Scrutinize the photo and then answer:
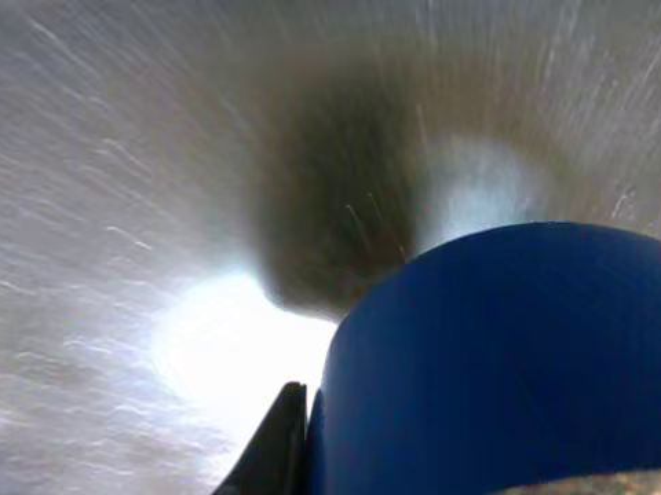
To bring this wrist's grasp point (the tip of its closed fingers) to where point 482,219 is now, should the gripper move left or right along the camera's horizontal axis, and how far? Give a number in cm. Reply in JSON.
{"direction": "right", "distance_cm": 4.3}

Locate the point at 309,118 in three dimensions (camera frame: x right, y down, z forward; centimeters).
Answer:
(-0.6, -3.5, 12.2)

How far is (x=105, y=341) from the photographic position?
0.465ft

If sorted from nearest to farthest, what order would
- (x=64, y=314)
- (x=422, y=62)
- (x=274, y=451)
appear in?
(x=274, y=451), (x=422, y=62), (x=64, y=314)

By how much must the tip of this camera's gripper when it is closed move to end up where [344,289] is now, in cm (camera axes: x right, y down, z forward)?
(0.5, -1.9, 3.4)

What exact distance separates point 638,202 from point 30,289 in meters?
0.180

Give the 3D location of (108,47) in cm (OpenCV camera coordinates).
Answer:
(-6.0, -5.4, 12.0)

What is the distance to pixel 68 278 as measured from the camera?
0.137 m

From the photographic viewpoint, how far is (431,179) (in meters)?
0.124

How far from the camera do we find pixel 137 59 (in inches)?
4.73

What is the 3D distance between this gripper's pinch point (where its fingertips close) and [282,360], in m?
0.043

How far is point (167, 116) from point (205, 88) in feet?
0.044

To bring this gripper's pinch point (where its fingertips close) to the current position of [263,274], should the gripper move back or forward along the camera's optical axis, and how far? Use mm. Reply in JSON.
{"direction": "forward", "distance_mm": 34}

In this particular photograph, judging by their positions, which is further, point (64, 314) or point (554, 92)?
point (64, 314)

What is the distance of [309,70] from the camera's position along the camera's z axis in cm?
11.9

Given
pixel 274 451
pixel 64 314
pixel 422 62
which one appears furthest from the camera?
pixel 64 314

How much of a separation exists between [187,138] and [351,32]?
0.171 feet

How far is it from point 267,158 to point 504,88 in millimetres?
65

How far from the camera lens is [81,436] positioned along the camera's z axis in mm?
151

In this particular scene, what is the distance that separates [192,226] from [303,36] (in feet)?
0.199

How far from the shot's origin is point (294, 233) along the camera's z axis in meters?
0.130

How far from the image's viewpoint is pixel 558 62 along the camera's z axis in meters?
0.115

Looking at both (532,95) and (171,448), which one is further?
(171,448)

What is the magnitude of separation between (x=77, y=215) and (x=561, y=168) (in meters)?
0.138

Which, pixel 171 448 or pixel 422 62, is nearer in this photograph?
pixel 422 62

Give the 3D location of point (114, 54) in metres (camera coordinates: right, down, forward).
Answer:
(-0.058, -0.052, 0.120)

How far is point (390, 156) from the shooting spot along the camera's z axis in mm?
123
